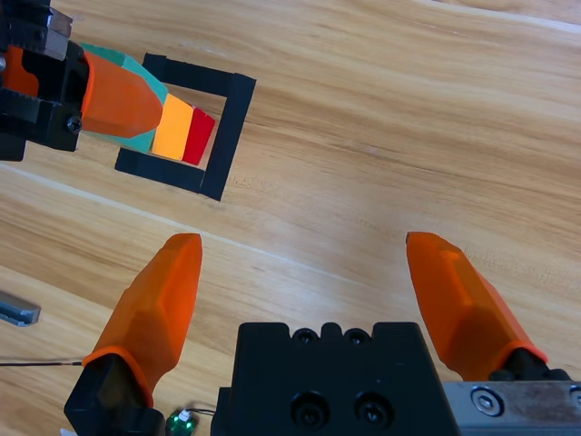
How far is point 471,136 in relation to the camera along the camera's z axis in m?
0.26

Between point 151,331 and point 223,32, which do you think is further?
point 223,32

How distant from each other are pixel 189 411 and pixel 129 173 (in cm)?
20.8

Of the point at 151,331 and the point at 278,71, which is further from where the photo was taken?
the point at 278,71

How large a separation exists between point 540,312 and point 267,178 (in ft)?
0.73

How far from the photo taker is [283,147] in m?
0.28

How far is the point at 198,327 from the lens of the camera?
0.973 feet

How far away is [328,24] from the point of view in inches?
10.79

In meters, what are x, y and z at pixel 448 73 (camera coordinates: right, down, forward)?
(0.117, -0.112, 0.259)

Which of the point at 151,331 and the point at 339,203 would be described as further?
the point at 339,203

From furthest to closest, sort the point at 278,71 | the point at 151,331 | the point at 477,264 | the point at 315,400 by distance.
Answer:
1. the point at 278,71
2. the point at 477,264
3. the point at 151,331
4. the point at 315,400

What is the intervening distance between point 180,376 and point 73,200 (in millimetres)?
182

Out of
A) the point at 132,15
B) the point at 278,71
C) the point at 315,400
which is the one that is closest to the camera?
the point at 315,400

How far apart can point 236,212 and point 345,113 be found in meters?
0.12

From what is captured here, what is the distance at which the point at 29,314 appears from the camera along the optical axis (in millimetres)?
315

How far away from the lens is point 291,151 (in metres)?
0.28

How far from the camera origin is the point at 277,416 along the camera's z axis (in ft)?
0.21

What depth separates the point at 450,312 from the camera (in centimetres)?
10.8

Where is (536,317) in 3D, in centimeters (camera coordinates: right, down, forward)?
(17.6, 6.6, 25.2)

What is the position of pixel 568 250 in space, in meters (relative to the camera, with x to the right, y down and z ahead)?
(0.196, 0.017, 0.247)

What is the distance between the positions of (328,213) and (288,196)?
34mm

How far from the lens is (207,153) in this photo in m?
0.29

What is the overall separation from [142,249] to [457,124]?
27.0 cm
